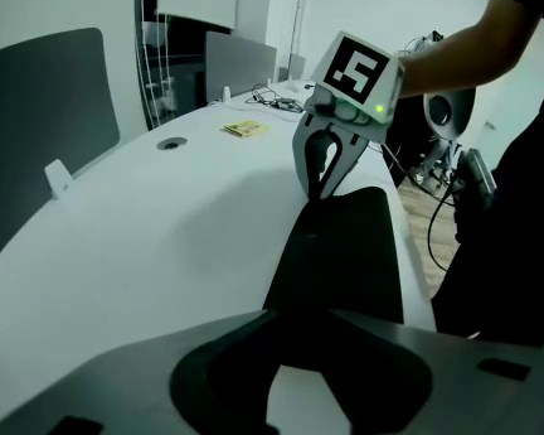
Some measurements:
Guess how far point (441, 254) is from the lens. Measure in centimeters.
Answer: 117.4
the depth at point (207, 240) in centimeters?
Answer: 21.6
Next: point (149, 212) or point (290, 261), which is closer to the camera?
Answer: point (290, 261)
Which one is more distant from the lens: point (263, 322) or point (145, 81)?
Answer: point (145, 81)
i need the depth for point (204, 312)
Measure in centimeters.
Answer: 15.9
